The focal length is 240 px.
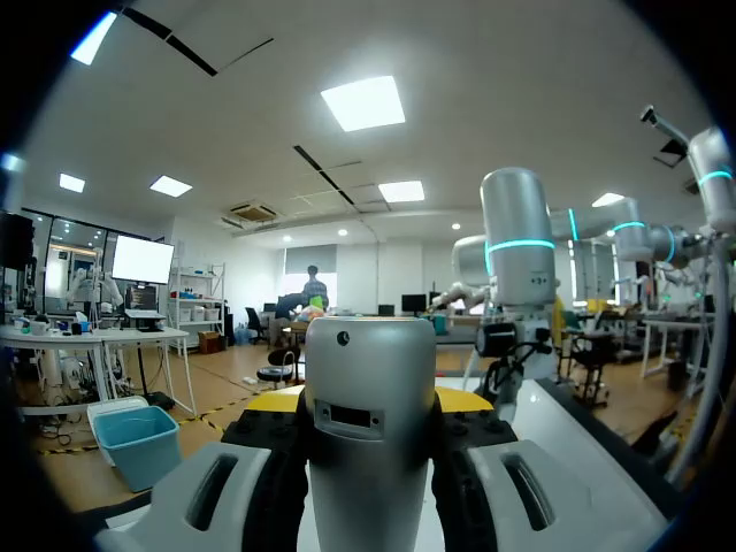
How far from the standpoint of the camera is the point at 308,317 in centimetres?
237.5

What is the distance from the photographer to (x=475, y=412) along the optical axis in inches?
2.99

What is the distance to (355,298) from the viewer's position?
208.85 inches

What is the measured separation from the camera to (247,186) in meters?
2.961

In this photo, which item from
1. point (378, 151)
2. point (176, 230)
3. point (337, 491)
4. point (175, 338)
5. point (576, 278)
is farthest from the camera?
point (576, 278)

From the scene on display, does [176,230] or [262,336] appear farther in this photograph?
[262,336]

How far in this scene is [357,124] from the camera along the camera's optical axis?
186.3 centimetres

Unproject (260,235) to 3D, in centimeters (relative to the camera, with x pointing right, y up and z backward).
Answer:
(-249.2, 108.6, -487.7)

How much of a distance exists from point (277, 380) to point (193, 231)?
4049 mm

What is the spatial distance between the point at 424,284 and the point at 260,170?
3822 millimetres

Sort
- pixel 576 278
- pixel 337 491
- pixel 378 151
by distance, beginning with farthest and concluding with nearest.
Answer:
pixel 576 278 > pixel 378 151 > pixel 337 491

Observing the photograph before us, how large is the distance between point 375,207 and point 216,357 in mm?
3785

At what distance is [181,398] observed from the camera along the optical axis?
165.2 centimetres

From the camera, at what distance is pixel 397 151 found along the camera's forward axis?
94.59 inches

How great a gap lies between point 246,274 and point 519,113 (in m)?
5.860

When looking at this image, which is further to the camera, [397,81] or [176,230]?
[176,230]

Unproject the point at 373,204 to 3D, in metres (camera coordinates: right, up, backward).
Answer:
(-0.011, 1.340, -3.910)

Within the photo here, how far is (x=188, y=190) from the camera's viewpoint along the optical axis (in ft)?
8.831

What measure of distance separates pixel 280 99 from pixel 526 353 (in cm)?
227.0

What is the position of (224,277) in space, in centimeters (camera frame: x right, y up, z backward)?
(-327.9, 15.0, -465.2)

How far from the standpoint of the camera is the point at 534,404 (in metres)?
0.455

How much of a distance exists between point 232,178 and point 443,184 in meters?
2.929

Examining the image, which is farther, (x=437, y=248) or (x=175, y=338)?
(x=437, y=248)
